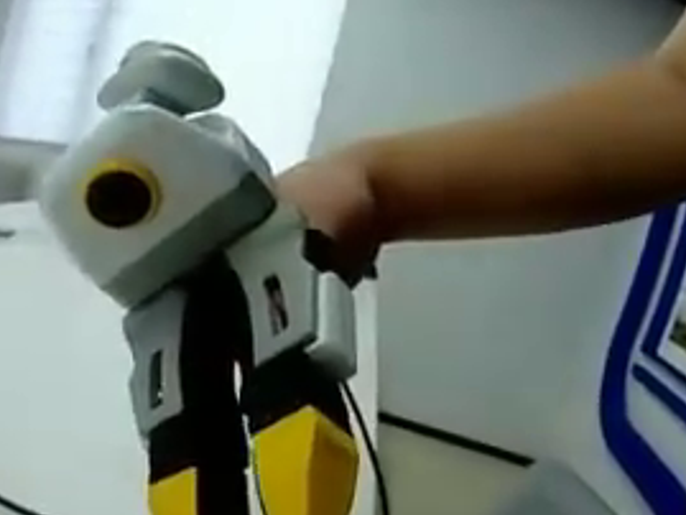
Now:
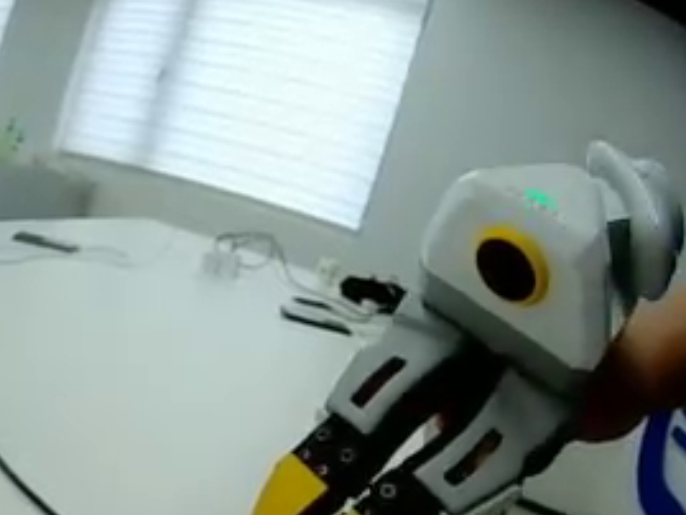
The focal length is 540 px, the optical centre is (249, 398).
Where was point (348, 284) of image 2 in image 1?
hidden
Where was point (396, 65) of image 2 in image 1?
[327, 22]
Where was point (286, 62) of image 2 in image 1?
[216, 27]
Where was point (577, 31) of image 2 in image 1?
out of view
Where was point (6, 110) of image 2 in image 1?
out of view
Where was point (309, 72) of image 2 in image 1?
[239, 36]
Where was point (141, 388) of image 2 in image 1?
[83, 366]
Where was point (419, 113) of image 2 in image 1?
[353, 68]
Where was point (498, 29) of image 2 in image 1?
out of view
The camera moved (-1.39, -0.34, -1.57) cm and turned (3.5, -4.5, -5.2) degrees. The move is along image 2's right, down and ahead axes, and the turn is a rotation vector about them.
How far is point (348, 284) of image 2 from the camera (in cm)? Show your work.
Match in image 1: hidden, so can't triangulate
Depth by eye: about 167.3 cm
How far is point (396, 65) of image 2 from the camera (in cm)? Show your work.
Match in image 1: (327, 22)
Lens distortion: too large to triangulate
Depth by eye: about 206.9 cm
